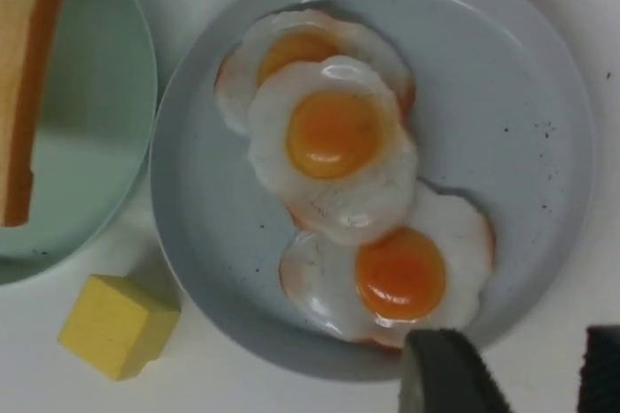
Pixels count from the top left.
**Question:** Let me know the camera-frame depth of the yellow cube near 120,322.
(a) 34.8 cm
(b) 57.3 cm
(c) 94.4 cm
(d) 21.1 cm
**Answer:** (a) 34.8 cm

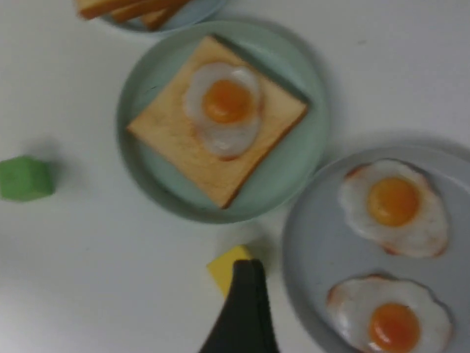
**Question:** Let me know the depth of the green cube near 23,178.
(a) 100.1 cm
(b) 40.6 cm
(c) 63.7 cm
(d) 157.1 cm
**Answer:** (b) 40.6 cm

